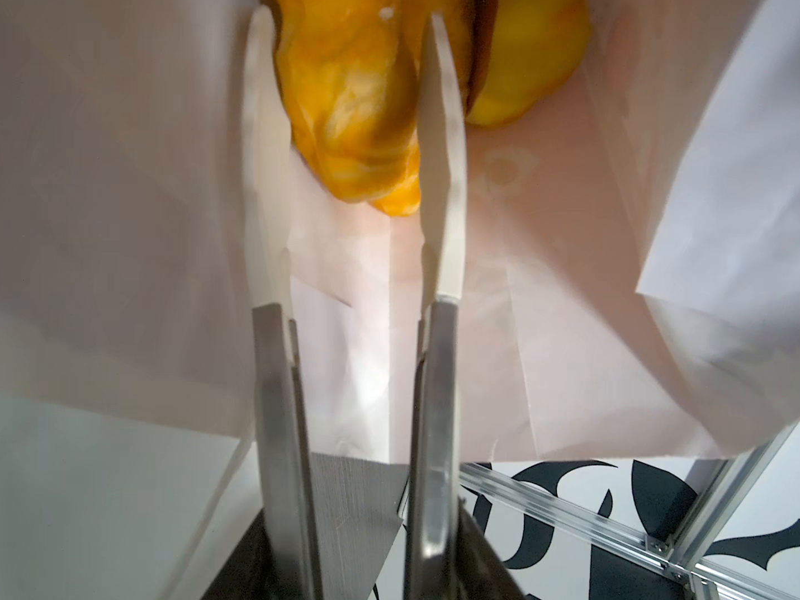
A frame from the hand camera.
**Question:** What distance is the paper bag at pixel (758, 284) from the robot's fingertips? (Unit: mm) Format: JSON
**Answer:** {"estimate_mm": 119}

